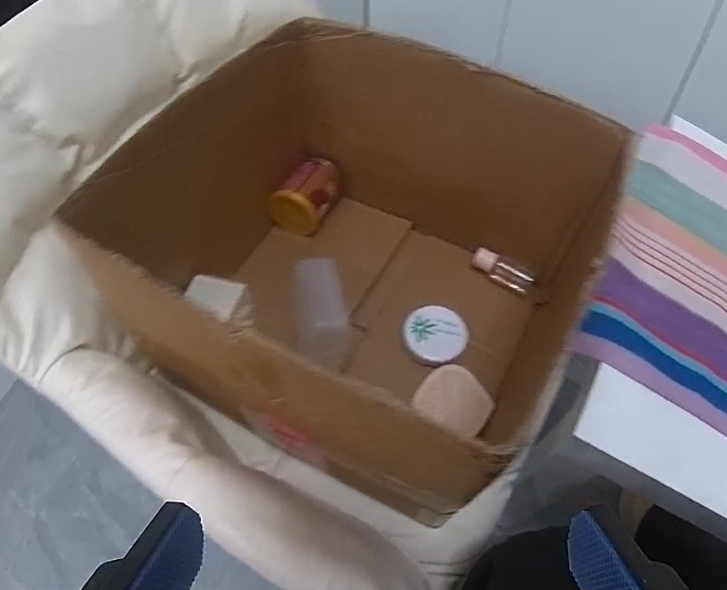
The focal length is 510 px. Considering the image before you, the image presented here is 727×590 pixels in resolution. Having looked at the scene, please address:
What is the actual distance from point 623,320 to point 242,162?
367 millimetres

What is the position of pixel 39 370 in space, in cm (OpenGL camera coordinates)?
(-25.2, -5.0, -34.1)

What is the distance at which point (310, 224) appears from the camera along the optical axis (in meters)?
0.502

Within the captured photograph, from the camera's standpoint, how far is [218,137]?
0.385 m

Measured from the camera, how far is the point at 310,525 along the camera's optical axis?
287mm

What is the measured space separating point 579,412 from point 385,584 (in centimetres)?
21.8

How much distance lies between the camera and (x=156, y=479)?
0.291m

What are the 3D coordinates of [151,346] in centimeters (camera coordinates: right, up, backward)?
(-16.1, -3.5, -36.8)

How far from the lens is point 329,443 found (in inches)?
12.06

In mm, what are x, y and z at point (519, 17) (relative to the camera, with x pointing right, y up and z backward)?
(373, 707, -1113)

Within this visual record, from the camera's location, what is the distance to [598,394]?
39.4 cm

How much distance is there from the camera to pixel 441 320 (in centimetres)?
45.3

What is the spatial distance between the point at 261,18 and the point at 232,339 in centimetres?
39.7

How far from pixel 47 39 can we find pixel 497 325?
48.9cm

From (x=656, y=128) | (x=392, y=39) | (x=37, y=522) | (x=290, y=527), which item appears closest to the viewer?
(x=290, y=527)

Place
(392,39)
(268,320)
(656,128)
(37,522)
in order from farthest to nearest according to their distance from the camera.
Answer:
1. (37,522)
2. (656,128)
3. (268,320)
4. (392,39)

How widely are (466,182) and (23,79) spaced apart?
0.402 metres

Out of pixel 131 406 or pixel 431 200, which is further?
pixel 431 200

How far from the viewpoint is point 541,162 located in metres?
0.389

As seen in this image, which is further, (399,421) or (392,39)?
(392,39)

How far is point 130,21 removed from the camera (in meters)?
0.404

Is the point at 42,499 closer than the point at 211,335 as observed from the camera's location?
No

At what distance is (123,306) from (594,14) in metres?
1.163
